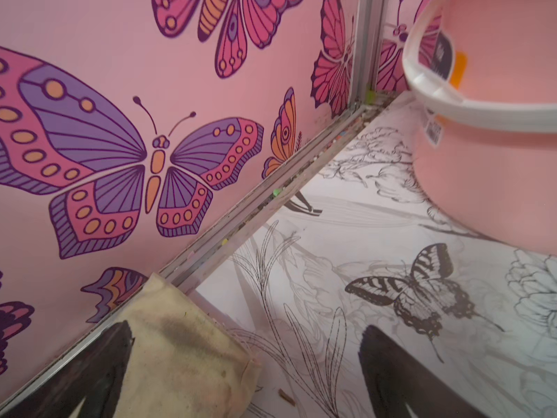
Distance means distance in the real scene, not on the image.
The Euclidean distance from the spot at pixel (100, 295) to the spot at pixel (233, 37) measures 0.300 metres.
The distance from the camera to the stained tan rag at (182, 354) is 0.166 metres.
The 3D distance between the spot at pixel (505, 304) and the stained tan rag at (182, 354) comes to 0.232 metres.
Straight-line distance, the spot at pixel (415, 375) to the spot at pixel (247, 306): 0.147 metres.
Seen from the camera, the spot at pixel (101, 349) lies at a depth of 0.067 metres.
In camera coordinates, the spot at pixel (379, 371) has a depth of 0.083 metres.
Relative to the camera, the spot at pixel (415, 375) sits at a depth of 0.075 metres.
